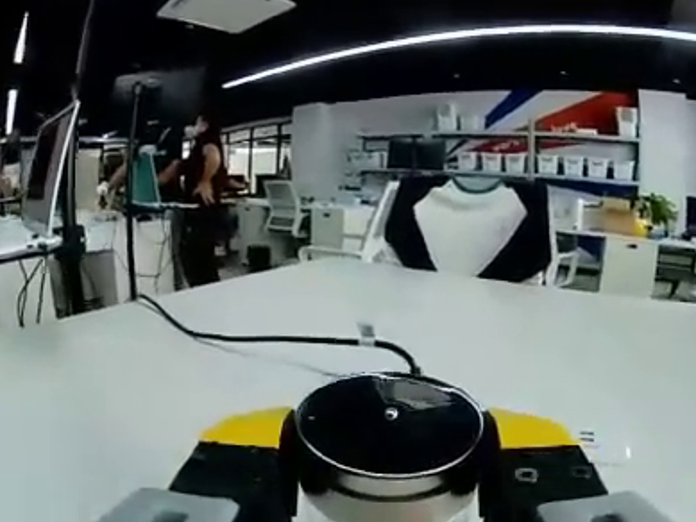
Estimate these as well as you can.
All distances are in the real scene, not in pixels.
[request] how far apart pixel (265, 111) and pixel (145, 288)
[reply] 4.96 metres.
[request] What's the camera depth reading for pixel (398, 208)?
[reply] 1.11 metres.
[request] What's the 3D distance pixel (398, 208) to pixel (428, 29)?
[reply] 3.52 metres.
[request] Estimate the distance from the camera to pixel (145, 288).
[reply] 1.86 metres.
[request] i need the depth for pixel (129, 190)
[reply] 1.62 metres.
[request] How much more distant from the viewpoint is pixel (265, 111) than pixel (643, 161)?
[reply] 2.59 metres.
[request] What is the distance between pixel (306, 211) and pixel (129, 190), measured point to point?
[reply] 2.20 metres.
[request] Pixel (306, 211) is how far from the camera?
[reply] 3.71 metres.
